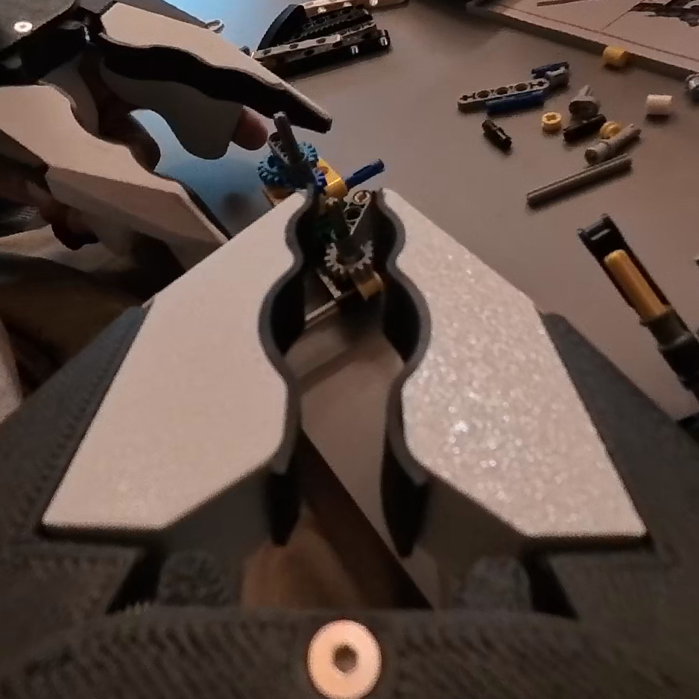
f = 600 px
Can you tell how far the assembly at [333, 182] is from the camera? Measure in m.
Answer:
~0.193 m.
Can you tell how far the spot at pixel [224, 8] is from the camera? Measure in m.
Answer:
~0.379 m.
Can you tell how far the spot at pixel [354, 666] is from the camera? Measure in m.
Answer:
~0.059 m.
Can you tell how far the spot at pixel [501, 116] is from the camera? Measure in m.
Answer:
~0.241 m.
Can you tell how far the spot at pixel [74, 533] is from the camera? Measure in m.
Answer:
~0.068 m.
